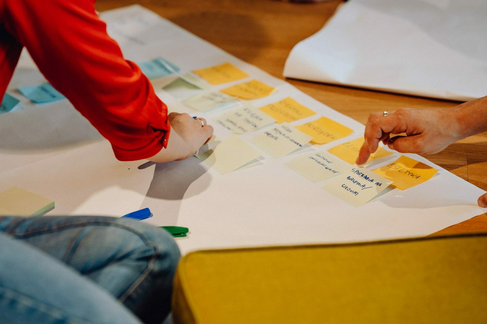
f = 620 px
the pale yellow sticky note @ 357,185 depth (from camera) (m) ... 0.939
depth of the spot at pixel 266,60 (m) ... 1.326
distance from camera to the orange sticky note @ 406,172 (m) ... 0.963
lens-to-blue sticky note @ 41,93 distance (m) ... 1.159
the spot at pixel 10,111 z-depth (m) ... 1.100
est. distance the orange sticky note @ 406,172 to the pale yellow sticky note @ 357,185 (m) ... 0.086
depth to the spot at pixel 112,250 (m) ... 0.700
the spot at pixel 90,188 camera range (m) ... 0.935
